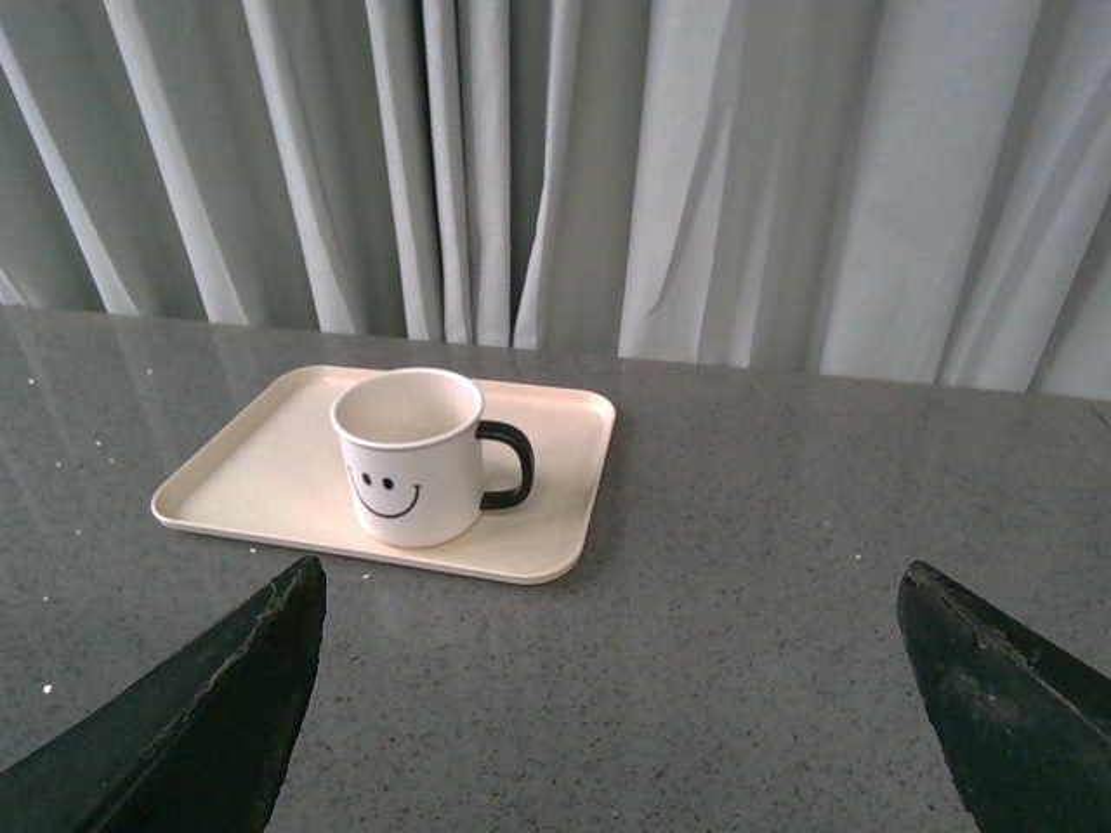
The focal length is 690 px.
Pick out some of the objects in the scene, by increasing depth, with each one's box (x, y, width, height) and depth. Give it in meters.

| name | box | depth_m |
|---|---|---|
| white smiley mug | [330, 368, 205, 180] | 0.492 |
| beige tray | [151, 366, 464, 219] | 0.522 |
| gray curtain | [0, 0, 1111, 399] | 0.528 |

